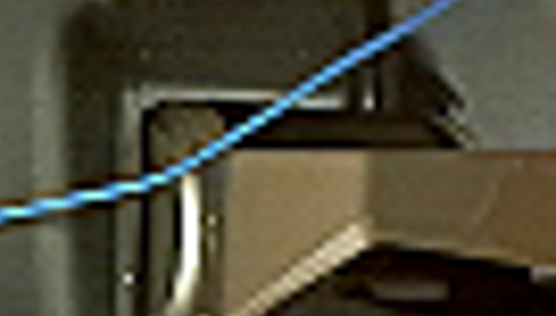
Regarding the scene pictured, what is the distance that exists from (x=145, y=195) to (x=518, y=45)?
31.9cm

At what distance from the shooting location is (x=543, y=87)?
56.8cm

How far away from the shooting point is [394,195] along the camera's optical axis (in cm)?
24.7

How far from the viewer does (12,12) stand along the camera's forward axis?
39.0 cm

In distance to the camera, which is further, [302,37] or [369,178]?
[302,37]

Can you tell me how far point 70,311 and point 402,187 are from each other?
21.7cm

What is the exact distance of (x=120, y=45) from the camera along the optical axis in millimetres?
411

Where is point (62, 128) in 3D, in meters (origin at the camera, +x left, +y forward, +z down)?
(0.116, 0.395, -0.016)

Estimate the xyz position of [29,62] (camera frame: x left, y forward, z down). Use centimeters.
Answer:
(13.2, 39.1, -5.1)

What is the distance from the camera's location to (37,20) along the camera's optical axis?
39.5 cm

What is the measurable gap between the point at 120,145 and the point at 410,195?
18.6 centimetres

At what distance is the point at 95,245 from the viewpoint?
1.290ft

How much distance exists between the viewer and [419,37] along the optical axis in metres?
0.510

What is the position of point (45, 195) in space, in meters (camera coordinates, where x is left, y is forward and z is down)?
(0.123, 0.386, 0.019)

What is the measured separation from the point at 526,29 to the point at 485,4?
0.133ft

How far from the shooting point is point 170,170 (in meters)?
0.332

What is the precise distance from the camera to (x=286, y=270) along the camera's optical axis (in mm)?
288

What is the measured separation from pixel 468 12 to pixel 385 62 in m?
0.075

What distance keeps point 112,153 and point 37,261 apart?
0.070m
